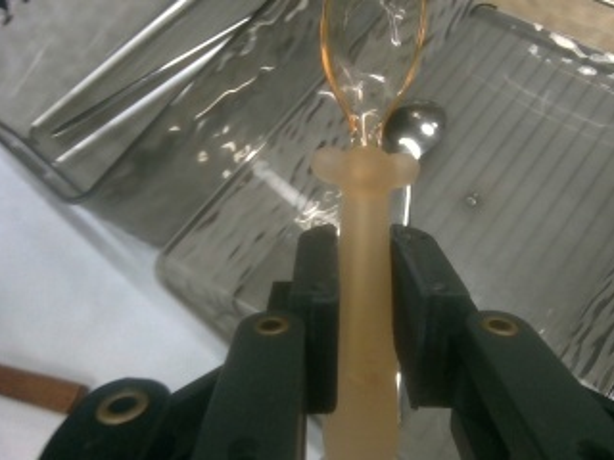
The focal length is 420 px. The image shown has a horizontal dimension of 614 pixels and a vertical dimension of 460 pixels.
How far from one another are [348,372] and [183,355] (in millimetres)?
171

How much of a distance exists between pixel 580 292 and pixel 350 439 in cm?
17.8

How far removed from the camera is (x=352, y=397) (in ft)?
0.26

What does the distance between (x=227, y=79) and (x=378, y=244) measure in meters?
0.15

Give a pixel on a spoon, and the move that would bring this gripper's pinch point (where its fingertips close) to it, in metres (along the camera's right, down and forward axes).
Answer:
(361, 238), offset (-0.003, -0.005, -0.026)

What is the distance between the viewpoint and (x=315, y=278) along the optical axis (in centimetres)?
7.8

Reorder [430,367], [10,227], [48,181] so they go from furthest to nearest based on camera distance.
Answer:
[10,227] → [48,181] → [430,367]

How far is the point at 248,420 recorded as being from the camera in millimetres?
50

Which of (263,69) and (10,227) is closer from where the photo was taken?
(263,69)

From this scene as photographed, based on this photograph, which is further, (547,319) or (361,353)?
(547,319)

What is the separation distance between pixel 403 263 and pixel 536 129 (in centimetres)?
20.2

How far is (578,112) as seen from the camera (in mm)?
233

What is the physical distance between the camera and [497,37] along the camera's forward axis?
0.26 m

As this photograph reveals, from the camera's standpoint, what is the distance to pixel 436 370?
0.07m

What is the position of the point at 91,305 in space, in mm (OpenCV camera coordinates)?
(-127, 45, 250)

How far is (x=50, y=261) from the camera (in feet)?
0.87

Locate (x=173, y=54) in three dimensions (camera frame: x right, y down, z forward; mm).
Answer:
(-96, -128, 306)

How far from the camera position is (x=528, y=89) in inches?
9.60
